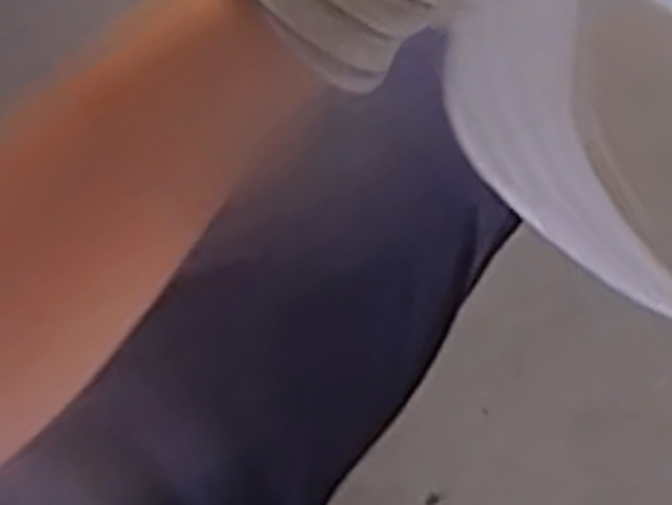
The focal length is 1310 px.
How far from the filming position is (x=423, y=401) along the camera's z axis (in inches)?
36.32

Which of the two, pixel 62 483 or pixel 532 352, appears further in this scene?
pixel 532 352

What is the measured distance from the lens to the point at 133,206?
12.82 inches

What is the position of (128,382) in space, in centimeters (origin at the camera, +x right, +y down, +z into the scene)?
(-8.1, 5.1, 50.9)

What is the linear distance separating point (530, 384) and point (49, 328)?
617 mm

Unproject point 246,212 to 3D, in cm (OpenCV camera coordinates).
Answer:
(-3.5, -1.6, 51.0)

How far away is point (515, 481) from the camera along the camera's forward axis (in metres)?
0.91

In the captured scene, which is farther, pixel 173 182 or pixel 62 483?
pixel 62 483

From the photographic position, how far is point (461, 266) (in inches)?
21.46

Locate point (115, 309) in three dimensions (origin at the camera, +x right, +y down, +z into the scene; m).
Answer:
(-0.060, 0.015, 0.352)

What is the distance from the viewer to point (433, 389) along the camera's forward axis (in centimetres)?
92.3

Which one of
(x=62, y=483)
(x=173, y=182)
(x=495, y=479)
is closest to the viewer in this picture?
(x=173, y=182)

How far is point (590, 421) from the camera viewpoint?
91.6 cm

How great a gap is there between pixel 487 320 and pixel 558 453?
0.340 feet

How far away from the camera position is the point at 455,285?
1.805 feet

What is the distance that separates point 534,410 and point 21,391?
1.996 ft

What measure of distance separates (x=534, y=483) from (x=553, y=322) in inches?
4.46

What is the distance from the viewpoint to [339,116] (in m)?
0.51

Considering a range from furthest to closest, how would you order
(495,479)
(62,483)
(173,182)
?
(495,479) > (62,483) > (173,182)

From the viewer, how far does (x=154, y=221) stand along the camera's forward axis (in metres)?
0.33

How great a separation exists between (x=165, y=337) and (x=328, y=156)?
0.312ft

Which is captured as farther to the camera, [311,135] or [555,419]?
[555,419]

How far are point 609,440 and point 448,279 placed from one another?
0.41 metres
